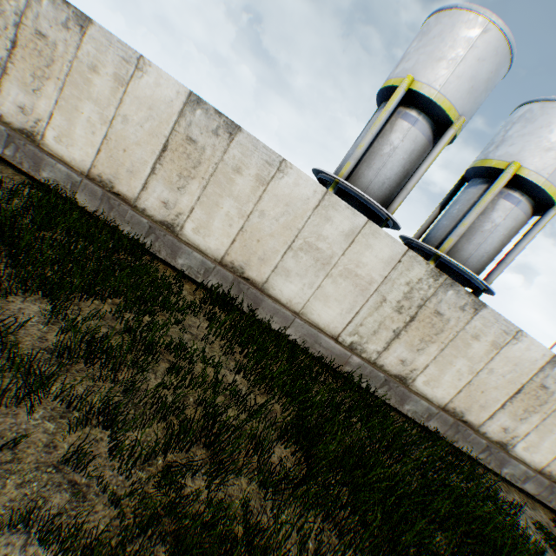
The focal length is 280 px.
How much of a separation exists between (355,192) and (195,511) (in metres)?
11.6

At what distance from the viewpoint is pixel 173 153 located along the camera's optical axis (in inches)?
252

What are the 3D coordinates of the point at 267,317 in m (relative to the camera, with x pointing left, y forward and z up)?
(0.28, 7.27, -1.03)

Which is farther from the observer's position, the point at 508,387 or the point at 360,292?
the point at 508,387

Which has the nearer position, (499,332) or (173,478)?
(173,478)

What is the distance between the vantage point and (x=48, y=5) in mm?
5773

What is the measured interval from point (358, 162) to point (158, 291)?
10534mm

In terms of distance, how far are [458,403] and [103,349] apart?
28.6 ft

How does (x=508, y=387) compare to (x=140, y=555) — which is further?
(x=508, y=387)

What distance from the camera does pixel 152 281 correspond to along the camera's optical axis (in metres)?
5.85

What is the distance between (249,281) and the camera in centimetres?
708

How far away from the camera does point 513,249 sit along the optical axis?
12531 mm

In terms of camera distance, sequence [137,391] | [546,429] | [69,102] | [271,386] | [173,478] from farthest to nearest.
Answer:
[546,429]
[69,102]
[271,386]
[137,391]
[173,478]

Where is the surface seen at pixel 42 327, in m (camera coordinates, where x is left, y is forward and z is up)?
(3.01, 3.54, -0.63)

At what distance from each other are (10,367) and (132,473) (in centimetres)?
166

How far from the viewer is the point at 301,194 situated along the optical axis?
651cm

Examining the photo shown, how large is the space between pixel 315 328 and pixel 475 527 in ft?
15.3

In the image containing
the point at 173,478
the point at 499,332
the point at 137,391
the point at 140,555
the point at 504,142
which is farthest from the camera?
the point at 504,142

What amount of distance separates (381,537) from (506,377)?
6.24 m

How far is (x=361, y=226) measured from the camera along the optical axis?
21.8 ft

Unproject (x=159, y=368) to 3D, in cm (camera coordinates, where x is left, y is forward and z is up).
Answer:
(175, 411, -134)

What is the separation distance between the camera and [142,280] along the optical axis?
5750 mm

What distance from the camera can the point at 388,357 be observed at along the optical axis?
7453 mm
